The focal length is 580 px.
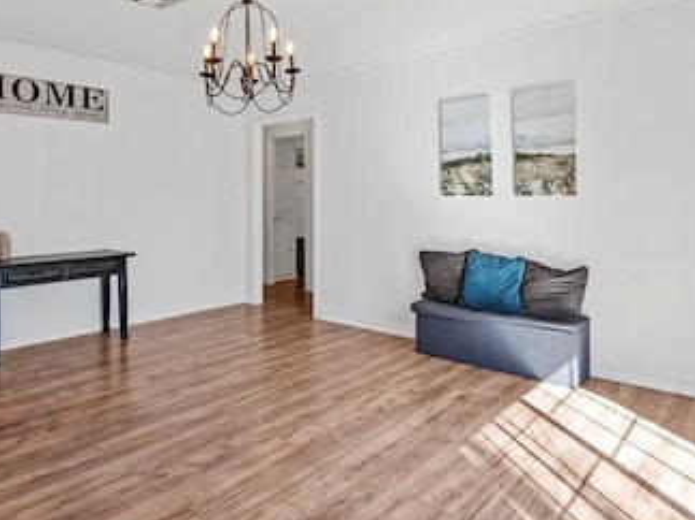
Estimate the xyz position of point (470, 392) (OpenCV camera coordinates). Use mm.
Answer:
(737, 827, 4069)

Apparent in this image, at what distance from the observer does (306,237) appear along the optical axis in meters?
8.06

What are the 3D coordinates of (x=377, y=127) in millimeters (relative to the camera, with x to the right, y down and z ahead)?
(242, -1267, 5466)

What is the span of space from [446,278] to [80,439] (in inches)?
120

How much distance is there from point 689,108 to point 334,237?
10.0 feet

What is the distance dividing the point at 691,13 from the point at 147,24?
3.64 m

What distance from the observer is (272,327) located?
5.65 meters

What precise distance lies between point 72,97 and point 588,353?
464 cm

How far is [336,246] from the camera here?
233 inches

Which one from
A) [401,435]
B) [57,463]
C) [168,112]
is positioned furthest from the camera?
[168,112]

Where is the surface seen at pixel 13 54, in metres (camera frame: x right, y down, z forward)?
(-2.80, -1.72, 4.26)

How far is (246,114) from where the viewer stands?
21.4 ft

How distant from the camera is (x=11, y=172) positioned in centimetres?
436

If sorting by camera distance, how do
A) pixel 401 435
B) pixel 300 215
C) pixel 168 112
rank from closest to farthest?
pixel 401 435
pixel 168 112
pixel 300 215

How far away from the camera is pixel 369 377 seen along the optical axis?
168 inches

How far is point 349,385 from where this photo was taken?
4.07 m

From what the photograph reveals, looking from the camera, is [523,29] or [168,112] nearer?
[523,29]

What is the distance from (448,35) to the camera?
4.68 meters

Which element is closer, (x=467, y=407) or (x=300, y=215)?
(x=467, y=407)

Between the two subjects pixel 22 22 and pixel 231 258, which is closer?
pixel 22 22

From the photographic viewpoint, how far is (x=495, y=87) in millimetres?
4810

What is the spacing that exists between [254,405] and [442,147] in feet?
9.10

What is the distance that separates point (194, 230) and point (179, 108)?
4.39ft
